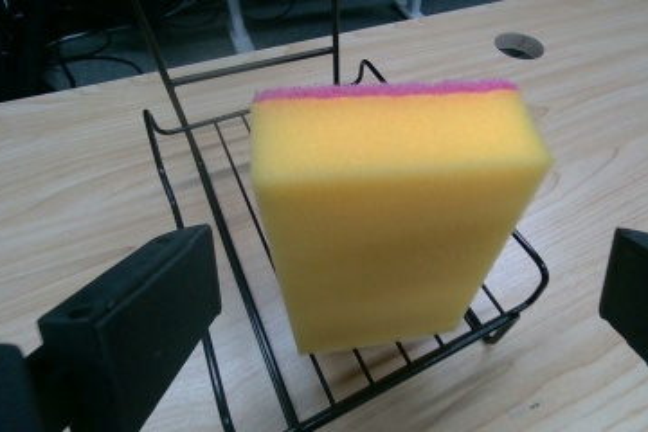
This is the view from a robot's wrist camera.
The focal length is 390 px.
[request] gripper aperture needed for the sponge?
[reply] I'd put it at 67 millimeters.
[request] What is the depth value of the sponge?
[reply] 87 millimeters.
